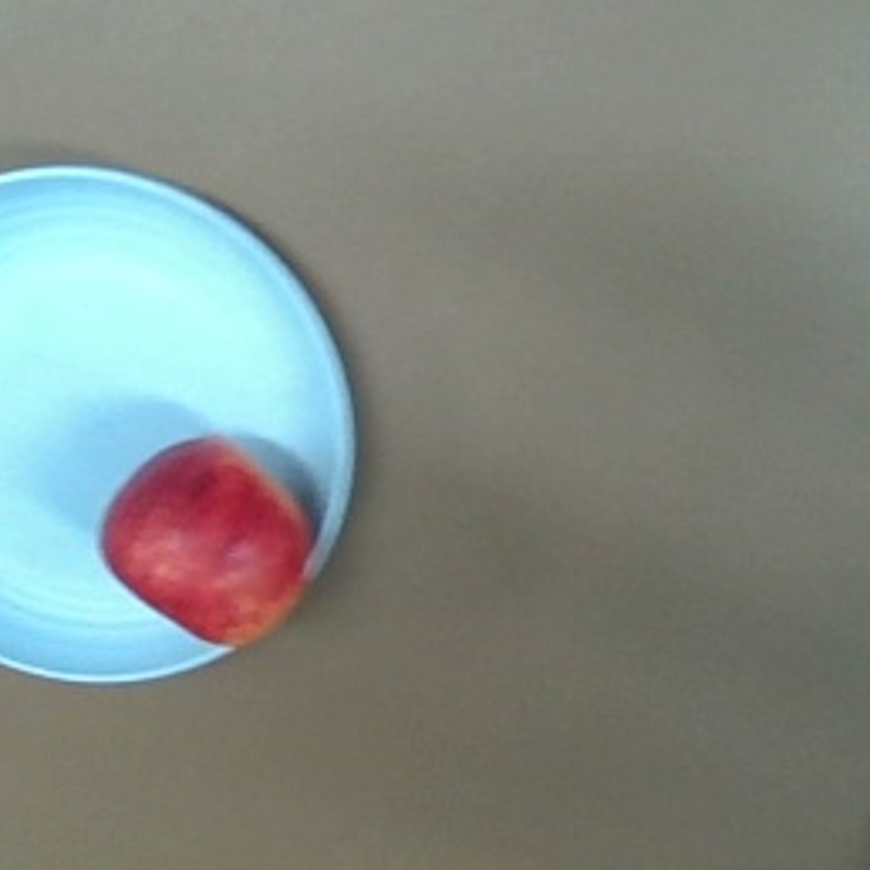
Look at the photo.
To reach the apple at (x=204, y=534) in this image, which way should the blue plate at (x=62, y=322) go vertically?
Down.
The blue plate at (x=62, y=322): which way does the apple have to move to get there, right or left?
Left.
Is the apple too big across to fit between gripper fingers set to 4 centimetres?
Yes.
